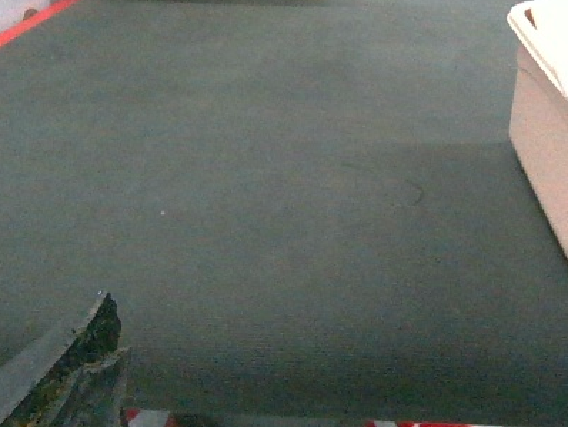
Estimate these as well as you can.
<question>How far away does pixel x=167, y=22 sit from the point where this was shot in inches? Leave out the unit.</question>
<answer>41.7</answer>
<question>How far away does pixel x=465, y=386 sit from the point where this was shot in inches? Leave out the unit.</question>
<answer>15.4</answer>
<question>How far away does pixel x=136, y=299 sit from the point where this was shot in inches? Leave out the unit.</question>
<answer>17.3</answer>
